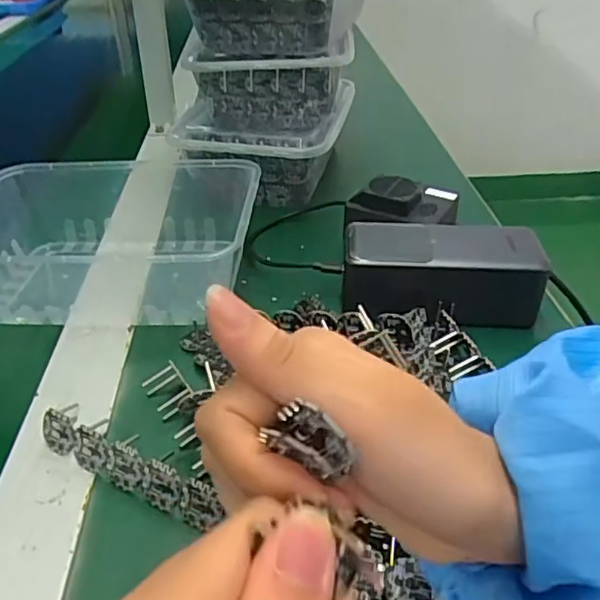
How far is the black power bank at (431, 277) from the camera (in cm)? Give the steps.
Endpoints: (344, 271), (548, 277)
Real span ≈ 13.9 cm
Apparent span = √((548 - 344)² + (277 - 271)²) = 204 px
Focal length ≈ 590 px
Distance from the camera = focal length × real span / apparent span = 590 × 13.9 / 204 = 40.2 cm
